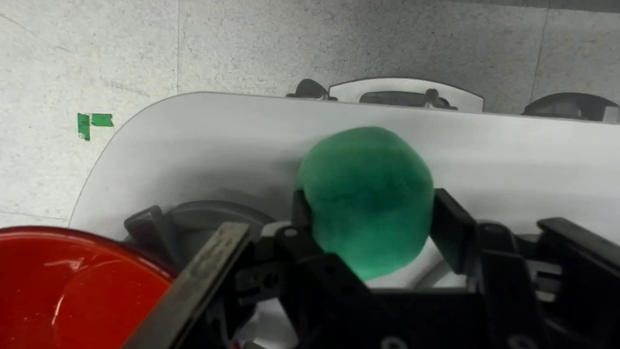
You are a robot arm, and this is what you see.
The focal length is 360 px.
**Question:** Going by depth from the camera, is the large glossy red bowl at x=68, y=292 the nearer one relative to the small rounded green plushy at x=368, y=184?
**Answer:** nope

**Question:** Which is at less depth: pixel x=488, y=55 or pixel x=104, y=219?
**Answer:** pixel x=104, y=219

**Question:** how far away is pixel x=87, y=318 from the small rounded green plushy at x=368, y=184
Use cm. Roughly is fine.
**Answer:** 15

